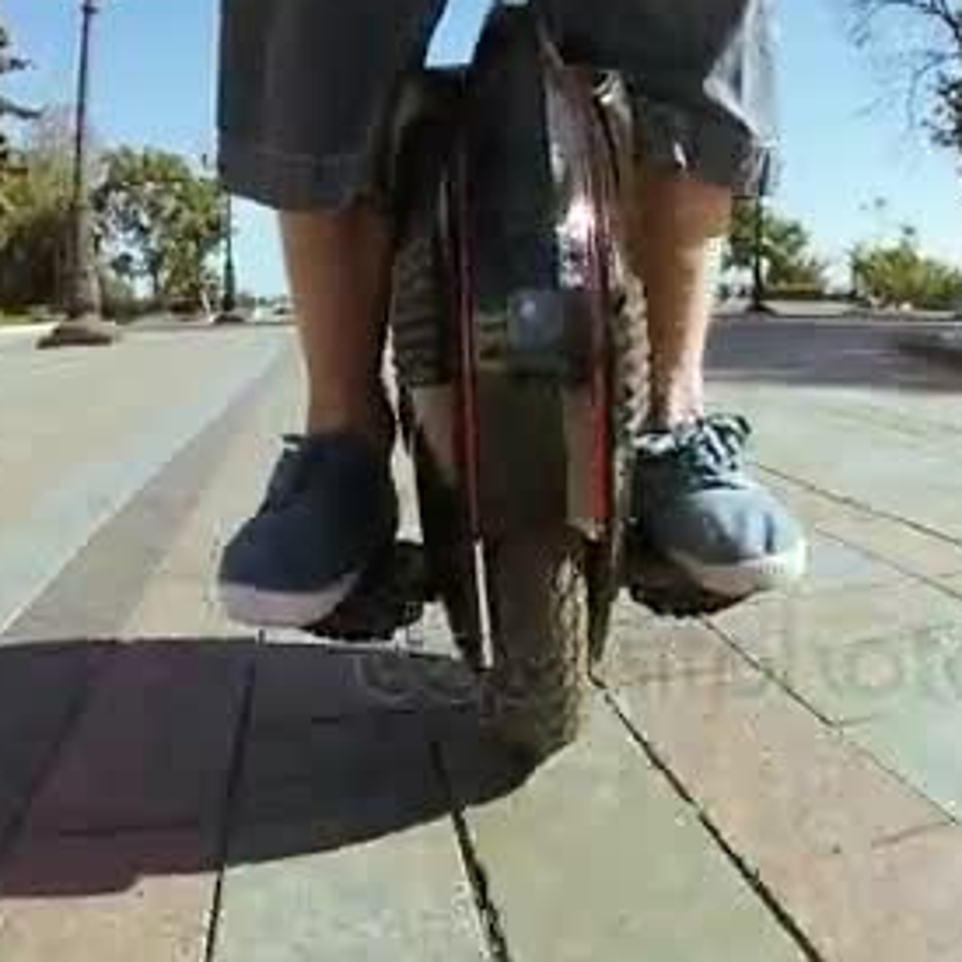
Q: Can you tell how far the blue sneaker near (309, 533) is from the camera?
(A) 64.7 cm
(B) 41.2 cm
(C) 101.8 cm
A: (C) 101.8 cm
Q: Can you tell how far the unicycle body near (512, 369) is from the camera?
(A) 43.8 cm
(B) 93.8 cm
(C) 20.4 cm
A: (B) 93.8 cm
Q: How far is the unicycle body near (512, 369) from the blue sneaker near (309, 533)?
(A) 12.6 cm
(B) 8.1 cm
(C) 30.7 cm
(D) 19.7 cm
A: (D) 19.7 cm
